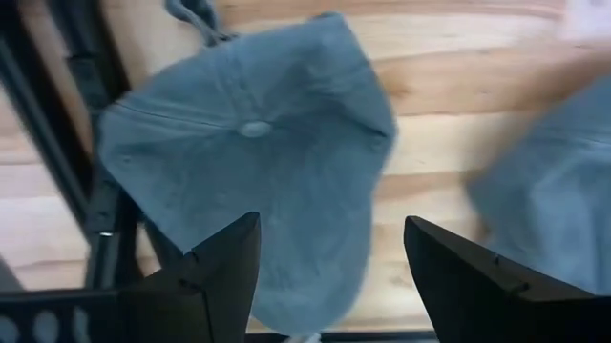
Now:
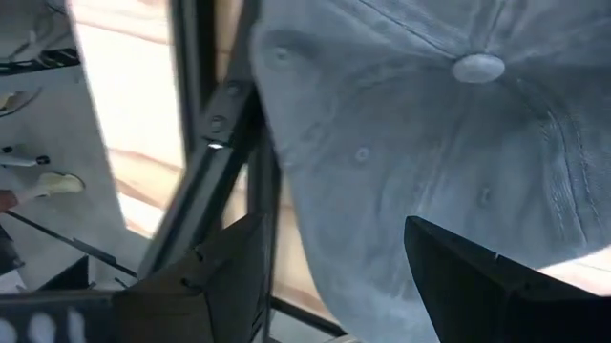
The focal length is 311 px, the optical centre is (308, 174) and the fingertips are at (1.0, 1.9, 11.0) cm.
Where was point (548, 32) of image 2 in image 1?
[276, 102]
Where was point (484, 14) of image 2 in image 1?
[235, 103]
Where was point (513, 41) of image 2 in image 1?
[262, 110]
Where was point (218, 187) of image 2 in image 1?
[118, 262]
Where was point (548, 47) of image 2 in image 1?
[282, 108]
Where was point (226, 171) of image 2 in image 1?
[121, 249]
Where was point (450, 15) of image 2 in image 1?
[217, 108]
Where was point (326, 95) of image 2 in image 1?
[172, 173]
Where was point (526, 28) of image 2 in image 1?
[263, 102]
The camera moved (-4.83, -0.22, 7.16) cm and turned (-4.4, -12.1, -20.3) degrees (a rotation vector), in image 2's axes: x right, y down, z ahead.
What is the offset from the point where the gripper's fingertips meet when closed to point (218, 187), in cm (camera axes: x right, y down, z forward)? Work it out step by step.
Match in image 1: (118, 262)
Lens distortion: small, but there's too little parallax to triangulate reliably
Depth ~ 18.1 cm
Right of the camera = (x - centre x) * depth / focal length = (218 - 308) * 18.1 / 311 = -5.2 cm
Down from the camera = (y - centre y) * depth / focal length = (187 - 174) * 18.1 / 311 = 0.8 cm
From the fingertips = (right, down, depth) - fingertips = (-5.2, 0.8, 18.1) - (1.0, 1.9, 11.0) = (-6.2, -1.1, 7.1) cm
Would closing now pinch that exact spot? no
